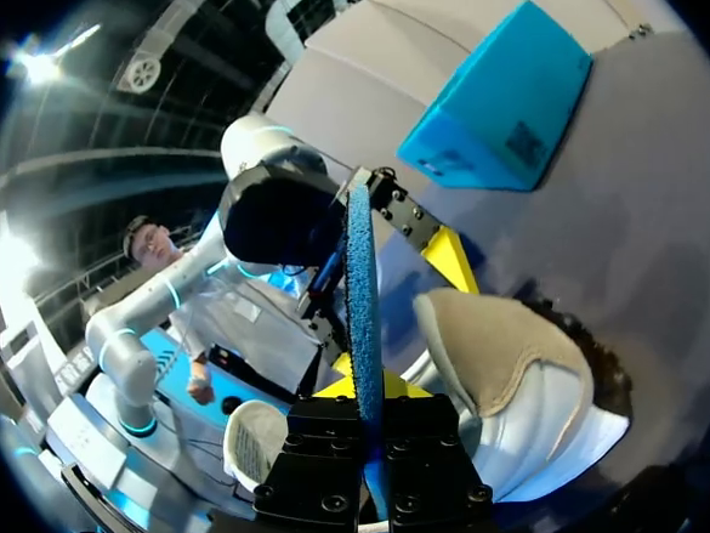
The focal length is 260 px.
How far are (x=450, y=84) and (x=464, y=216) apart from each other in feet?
1.31

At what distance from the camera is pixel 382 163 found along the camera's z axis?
1665 millimetres

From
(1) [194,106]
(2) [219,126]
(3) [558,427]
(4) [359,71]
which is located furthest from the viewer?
(2) [219,126]

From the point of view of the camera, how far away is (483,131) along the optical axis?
0.21m

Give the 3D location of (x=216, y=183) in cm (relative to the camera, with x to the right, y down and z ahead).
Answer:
(-341.2, -203.1, 539.2)

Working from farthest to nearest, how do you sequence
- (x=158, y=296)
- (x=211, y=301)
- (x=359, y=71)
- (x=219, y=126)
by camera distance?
1. (x=219, y=126)
2. (x=359, y=71)
3. (x=211, y=301)
4. (x=158, y=296)

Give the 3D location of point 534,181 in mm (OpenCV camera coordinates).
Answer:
(200, -99, 226)

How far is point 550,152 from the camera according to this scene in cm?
21.3

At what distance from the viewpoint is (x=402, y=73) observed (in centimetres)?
134.7

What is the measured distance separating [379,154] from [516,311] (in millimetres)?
1752

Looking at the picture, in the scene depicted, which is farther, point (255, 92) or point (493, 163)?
point (255, 92)

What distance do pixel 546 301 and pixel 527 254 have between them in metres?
0.07

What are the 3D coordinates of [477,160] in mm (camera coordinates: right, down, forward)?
(151, -135, 275)

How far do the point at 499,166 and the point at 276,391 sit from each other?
116.20 inches

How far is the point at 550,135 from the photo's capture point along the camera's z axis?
20.6cm

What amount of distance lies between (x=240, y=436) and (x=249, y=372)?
9.593 feet

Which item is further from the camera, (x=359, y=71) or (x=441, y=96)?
(x=359, y=71)

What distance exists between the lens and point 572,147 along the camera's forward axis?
0.18 meters

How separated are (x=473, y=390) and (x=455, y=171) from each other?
39.2 centimetres

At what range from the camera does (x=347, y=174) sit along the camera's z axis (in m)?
1.76

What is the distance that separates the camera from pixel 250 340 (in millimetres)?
875

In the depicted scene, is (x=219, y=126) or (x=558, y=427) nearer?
(x=558, y=427)

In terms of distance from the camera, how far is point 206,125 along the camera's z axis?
4380mm
